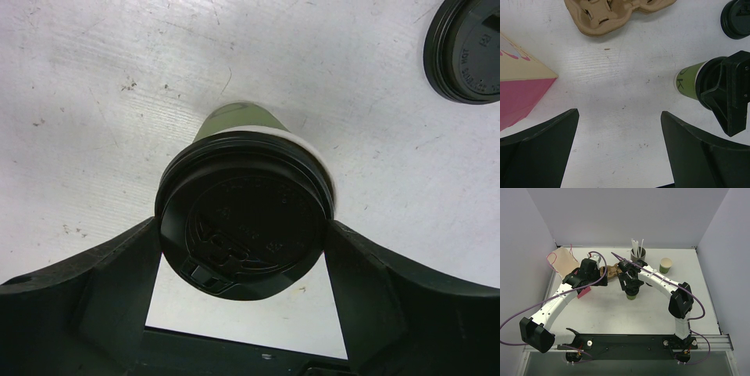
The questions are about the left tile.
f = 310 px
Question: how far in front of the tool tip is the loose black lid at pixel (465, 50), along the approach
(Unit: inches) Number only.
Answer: 4.8

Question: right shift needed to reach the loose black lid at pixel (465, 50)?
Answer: yes

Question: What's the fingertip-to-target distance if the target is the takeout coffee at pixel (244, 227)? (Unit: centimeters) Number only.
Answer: 1.1

